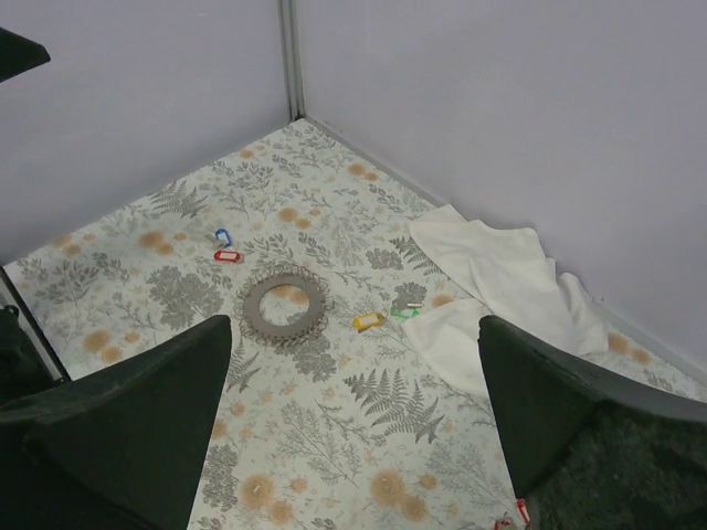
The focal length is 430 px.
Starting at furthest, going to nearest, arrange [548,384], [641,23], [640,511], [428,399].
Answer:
[428,399] > [641,23] > [548,384] > [640,511]

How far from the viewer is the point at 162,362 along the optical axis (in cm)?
9.7

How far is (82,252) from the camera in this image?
79.8cm

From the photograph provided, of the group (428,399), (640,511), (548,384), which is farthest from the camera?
(428,399)

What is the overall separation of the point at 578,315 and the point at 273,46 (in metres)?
0.838

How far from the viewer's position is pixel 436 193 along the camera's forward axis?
0.915m

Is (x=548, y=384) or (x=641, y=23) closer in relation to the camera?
(x=548, y=384)

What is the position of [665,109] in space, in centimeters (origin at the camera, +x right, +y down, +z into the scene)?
(39.0, -20.3, 54.1)

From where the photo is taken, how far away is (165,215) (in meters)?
0.863

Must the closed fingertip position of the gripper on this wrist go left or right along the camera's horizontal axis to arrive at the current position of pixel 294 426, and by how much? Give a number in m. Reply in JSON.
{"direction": "left", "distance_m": 0.089}

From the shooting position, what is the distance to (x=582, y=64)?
580mm

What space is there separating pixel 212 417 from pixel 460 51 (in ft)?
2.397

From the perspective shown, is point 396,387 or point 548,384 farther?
point 396,387

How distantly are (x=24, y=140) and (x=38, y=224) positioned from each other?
0.172 metres

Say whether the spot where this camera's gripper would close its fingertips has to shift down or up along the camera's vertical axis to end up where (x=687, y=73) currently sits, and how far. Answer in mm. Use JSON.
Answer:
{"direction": "up", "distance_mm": 251}

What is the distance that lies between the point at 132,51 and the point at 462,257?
27.58 inches

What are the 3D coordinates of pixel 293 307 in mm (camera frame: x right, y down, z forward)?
(-109, 64, 741)

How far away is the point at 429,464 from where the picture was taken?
23.28 inches

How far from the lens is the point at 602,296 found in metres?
0.762

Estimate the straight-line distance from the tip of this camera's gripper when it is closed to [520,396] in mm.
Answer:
59

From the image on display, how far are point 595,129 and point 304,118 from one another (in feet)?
2.280

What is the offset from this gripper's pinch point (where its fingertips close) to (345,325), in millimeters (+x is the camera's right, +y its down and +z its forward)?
(-20, 73, 573)

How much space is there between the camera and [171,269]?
0.781m

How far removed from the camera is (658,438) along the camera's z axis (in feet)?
0.197

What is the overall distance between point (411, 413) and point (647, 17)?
0.587 m

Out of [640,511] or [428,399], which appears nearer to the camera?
[640,511]

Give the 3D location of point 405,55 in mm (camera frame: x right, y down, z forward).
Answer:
(88, -390, 782)
